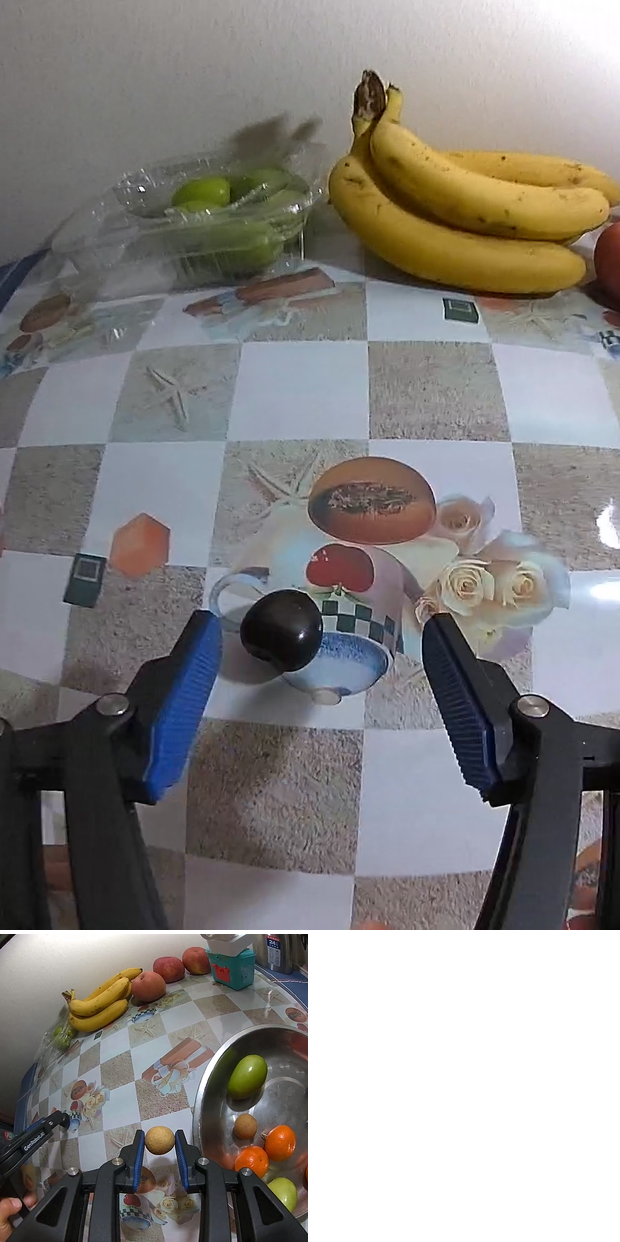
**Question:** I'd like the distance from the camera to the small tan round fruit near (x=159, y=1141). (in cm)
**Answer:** Roughly 10.4 cm

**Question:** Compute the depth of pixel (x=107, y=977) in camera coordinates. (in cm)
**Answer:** Roughly 29.8 cm

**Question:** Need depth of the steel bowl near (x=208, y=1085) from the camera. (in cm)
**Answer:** Roughly 13.7 cm

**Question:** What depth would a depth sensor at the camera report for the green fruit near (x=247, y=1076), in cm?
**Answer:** Roughly 12.2 cm

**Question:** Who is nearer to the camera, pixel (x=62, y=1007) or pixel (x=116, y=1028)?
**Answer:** Pixel (x=116, y=1028)

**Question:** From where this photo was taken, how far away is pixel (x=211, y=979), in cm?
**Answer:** Roughly 23.9 cm

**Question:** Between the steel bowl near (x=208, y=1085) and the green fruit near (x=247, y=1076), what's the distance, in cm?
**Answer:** Roughly 4.2 cm

